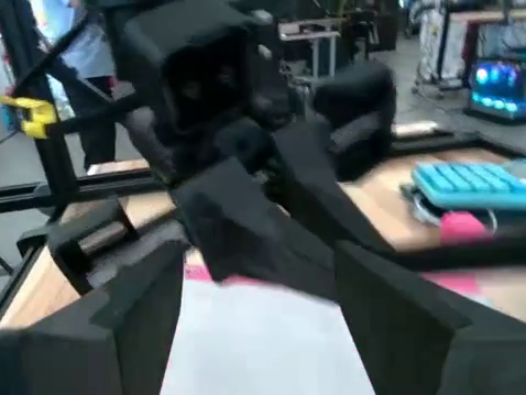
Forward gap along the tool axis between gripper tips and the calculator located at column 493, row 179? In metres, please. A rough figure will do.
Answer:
0.31
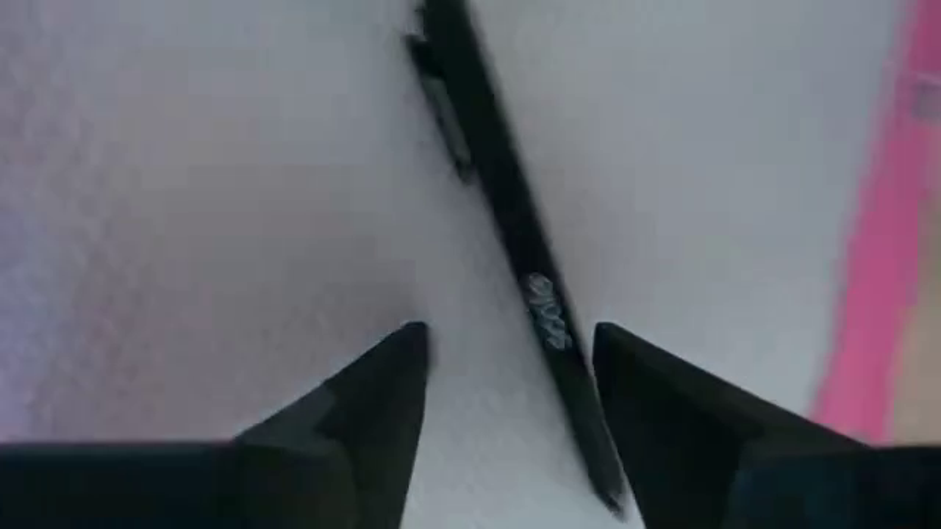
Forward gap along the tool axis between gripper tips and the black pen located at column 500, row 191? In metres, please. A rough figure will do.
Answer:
0.01
